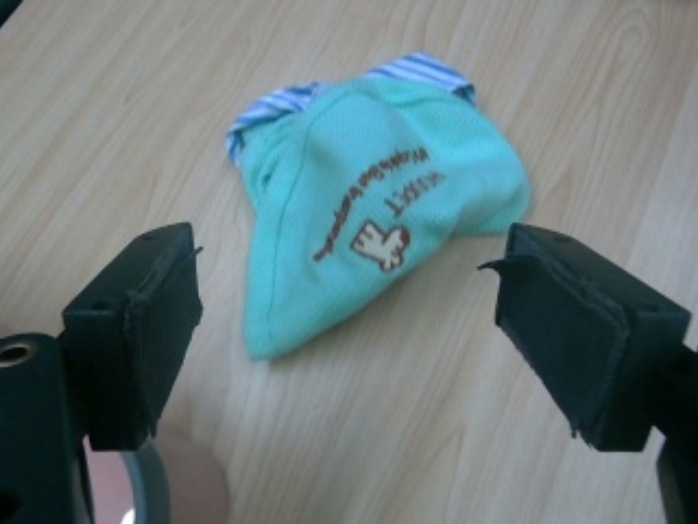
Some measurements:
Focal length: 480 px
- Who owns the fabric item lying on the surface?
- I can't tell who owns it from the photo.
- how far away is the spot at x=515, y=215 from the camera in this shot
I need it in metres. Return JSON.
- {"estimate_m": 0.250}
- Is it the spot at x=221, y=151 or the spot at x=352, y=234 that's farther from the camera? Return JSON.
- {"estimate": "spot at x=221, y=151"}
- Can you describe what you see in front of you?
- A turquoise piece of fabric with blue-and-white striped trim and brown printed lettering lies on a light wood-grain surface between two black gripper fingers, with part of a pinkish round object at the lower left.
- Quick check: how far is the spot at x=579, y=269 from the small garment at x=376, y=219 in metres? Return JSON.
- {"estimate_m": 0.131}
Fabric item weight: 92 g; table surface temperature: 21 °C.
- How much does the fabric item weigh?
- The fabric item weighs 92 g.
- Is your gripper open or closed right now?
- It is open.
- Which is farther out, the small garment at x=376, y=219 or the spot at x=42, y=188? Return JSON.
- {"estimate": "spot at x=42, y=188"}
